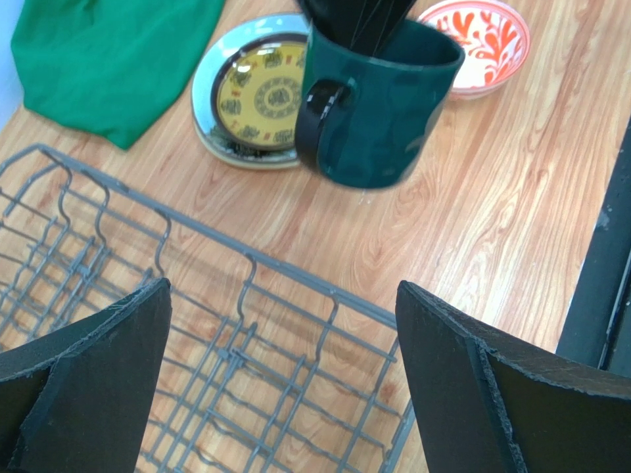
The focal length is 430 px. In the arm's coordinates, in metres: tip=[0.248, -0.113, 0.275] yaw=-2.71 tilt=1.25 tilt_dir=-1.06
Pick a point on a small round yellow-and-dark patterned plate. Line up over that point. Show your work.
Small round yellow-and-dark patterned plate: at (274, 93)
Where the gripper would land: (350, 362)
Offset right in the picture: about -0.068 m
Offset up in the picture: about 0.289 m
Picture right, in the arm's axes = (cos(yaw), sin(yaw)) = (cos(-2.71), sin(-2.71)) = (-0.908, -0.418)
Picture up, in the arm's axes = (-sin(yaw), cos(yaw)) = (0.418, -0.908)
Move = offset right * picture right + offset up * picture up = -0.068 * (-0.908, -0.418) + 0.289 * (0.418, -0.908) = (0.183, -0.234) m
New position = tip + move = (0.248, -0.113) + (0.183, -0.234) = (0.431, -0.347) m
Distance to move = sqrt(0.183^2 + (-0.234)^2) = 0.297 m
Lined up to begin with (within 0.02 m)? 0.297 >= 0.02, so no
